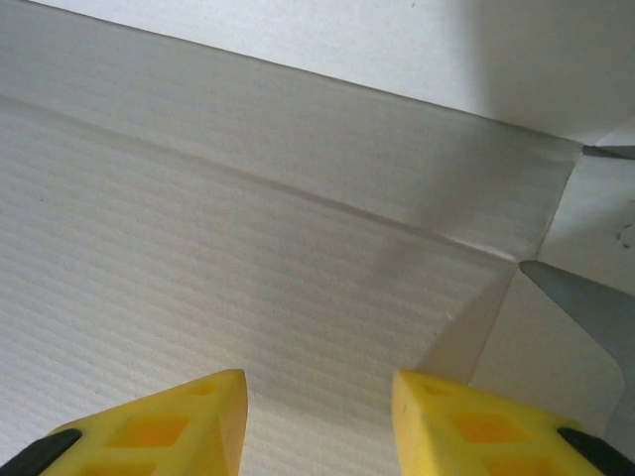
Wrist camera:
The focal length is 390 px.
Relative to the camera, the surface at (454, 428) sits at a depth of 6.5 cm.
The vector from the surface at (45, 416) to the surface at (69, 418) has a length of 1.0 cm.
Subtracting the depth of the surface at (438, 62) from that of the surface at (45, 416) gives 4.8 cm.
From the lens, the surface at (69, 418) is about 12.3 cm away.
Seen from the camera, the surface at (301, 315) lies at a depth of 10.0 cm.
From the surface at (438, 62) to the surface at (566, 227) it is 4.4 cm.
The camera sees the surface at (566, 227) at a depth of 8.3 cm.
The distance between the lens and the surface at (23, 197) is 11.7 cm.
